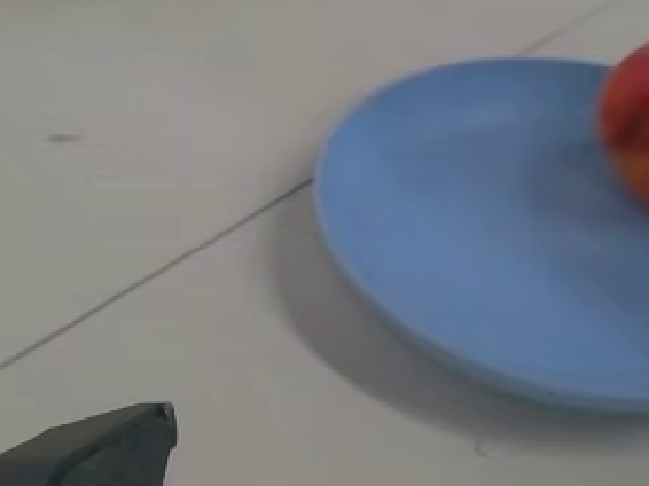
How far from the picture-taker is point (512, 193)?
357 mm

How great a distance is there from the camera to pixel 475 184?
360mm

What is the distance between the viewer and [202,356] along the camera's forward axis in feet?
0.963

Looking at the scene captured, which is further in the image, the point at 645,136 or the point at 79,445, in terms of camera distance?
the point at 645,136

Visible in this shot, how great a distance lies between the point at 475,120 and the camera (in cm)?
39.5

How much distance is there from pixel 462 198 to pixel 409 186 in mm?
21

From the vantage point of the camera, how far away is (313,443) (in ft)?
0.863

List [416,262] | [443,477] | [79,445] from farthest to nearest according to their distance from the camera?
[416,262], [443,477], [79,445]

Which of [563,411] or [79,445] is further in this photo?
[563,411]

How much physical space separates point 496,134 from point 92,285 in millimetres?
177

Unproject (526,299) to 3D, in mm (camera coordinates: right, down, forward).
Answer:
(68, 19, 305)

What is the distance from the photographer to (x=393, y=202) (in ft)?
1.133

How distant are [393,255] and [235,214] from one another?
70 mm

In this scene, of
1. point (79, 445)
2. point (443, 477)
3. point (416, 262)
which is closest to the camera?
point (79, 445)

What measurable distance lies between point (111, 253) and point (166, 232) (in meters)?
0.022

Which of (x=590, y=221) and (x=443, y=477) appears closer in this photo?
(x=443, y=477)

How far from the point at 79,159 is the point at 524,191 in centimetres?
17.9

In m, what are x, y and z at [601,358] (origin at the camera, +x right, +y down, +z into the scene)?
(0.088, 0.037, 0.282)

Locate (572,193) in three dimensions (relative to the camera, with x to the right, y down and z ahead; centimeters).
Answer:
(9.8, -1.9, 35.8)

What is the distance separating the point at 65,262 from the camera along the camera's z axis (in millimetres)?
332

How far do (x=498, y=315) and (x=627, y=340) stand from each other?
0.140ft

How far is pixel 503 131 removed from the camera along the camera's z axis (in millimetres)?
390

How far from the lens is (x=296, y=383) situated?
0.283m
